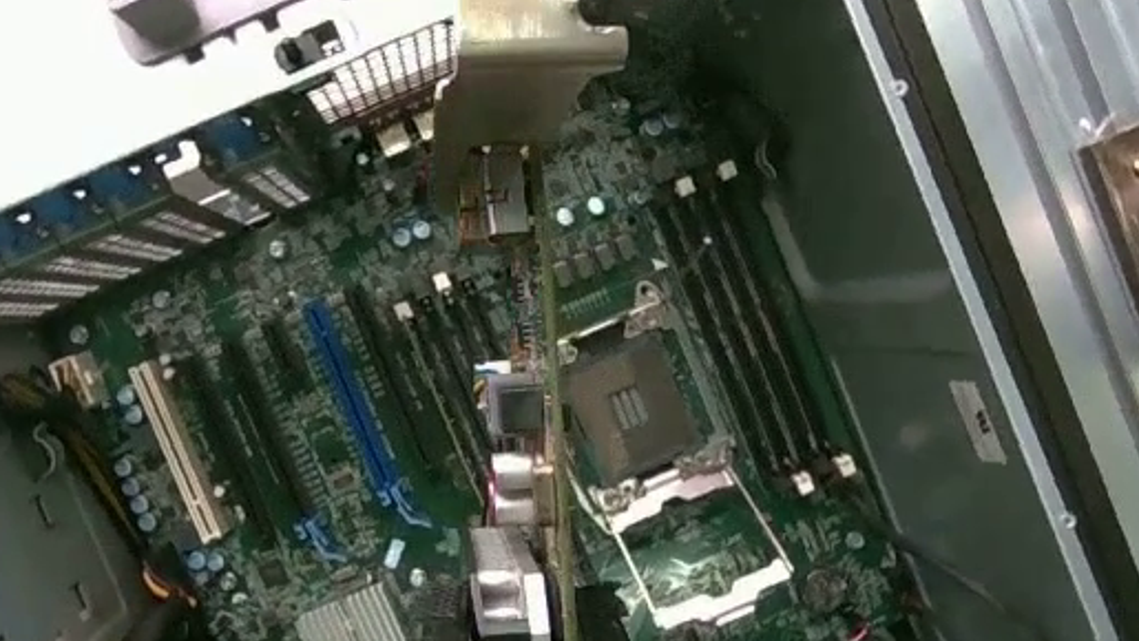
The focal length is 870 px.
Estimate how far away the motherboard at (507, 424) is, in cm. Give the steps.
Physical size ≈ 32.0 cm
Edge pixels: (148, 541), (807, 327)
Size in the image = √((807 − 148)² + (541 − 327)²) = 693 px
Distance = focal length × physical size ÷ size in the image = 870 × 32.0 ÷ 693 = 40.2 cm
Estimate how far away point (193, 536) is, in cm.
40.2
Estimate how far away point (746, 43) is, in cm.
34.8
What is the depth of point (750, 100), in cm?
37.0
